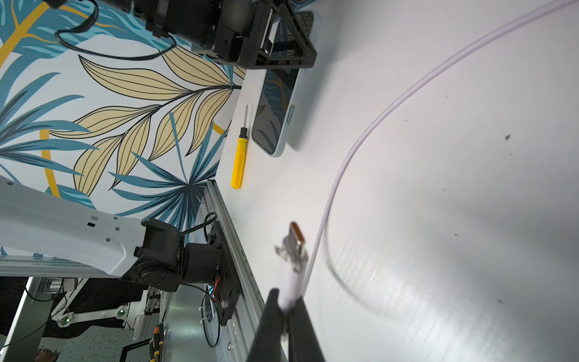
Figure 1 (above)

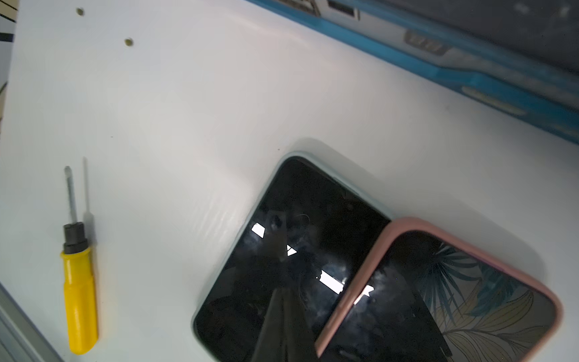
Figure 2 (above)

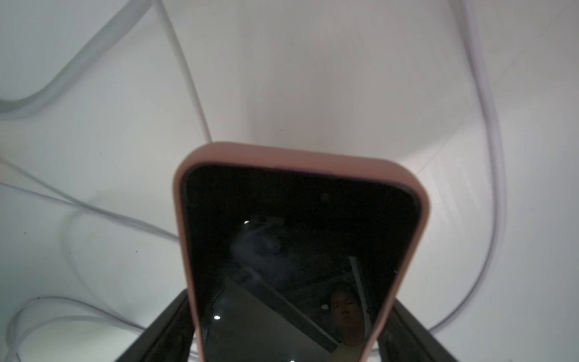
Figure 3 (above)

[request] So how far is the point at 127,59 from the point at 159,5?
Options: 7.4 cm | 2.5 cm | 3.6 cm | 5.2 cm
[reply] 3.6 cm
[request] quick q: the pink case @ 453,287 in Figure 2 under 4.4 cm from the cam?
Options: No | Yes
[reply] No
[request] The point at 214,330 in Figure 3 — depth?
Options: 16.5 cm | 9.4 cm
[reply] 9.4 cm
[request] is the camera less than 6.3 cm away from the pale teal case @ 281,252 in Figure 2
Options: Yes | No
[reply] No
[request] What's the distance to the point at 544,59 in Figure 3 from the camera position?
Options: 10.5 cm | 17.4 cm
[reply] 10.5 cm
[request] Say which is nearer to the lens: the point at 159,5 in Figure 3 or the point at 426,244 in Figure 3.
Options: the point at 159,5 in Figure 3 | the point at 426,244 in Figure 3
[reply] the point at 159,5 in Figure 3
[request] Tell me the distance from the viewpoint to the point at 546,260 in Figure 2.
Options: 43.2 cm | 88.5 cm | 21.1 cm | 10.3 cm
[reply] 10.3 cm
